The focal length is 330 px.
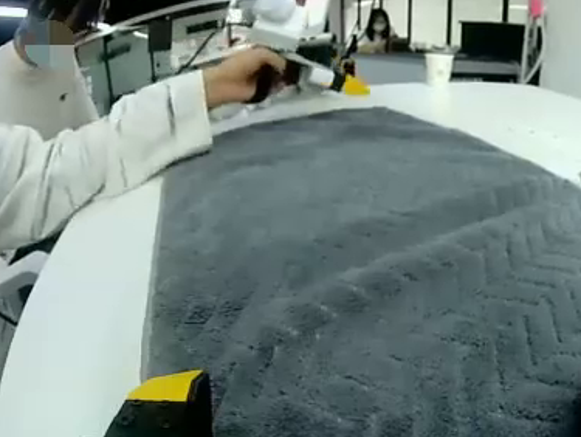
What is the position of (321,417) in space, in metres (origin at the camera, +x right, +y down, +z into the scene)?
(0.007, 0.071, 0.102)

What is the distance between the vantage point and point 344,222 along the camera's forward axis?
210 mm

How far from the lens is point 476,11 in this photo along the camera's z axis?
3.083 m

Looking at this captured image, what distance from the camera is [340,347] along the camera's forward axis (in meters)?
0.128

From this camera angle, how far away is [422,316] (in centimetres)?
13.2

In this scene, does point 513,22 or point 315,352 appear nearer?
point 315,352

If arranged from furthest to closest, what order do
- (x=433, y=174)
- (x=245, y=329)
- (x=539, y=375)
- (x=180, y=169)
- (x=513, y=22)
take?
(x=513, y=22) > (x=180, y=169) > (x=433, y=174) > (x=245, y=329) > (x=539, y=375)

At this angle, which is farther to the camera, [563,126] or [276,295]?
[563,126]

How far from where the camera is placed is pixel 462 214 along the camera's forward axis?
0.641 ft

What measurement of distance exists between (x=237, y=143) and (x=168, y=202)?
0.507 ft

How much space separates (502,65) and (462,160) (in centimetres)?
263.6

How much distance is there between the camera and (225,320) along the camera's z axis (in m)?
0.155

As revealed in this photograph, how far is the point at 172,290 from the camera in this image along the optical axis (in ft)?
0.593

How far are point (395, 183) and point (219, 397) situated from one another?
0.200 m

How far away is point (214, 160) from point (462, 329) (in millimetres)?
316

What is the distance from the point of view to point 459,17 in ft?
11.202

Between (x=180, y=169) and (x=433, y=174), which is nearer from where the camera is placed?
(x=433, y=174)

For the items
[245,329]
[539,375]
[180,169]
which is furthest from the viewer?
[180,169]

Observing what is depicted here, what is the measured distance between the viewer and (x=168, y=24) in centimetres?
297.1

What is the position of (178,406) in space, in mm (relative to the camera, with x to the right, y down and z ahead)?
(-40, 58, 89)

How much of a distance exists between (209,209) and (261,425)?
0.183 metres

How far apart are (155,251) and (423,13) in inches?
213.26

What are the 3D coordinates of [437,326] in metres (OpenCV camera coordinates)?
(0.061, 0.047, 0.125)
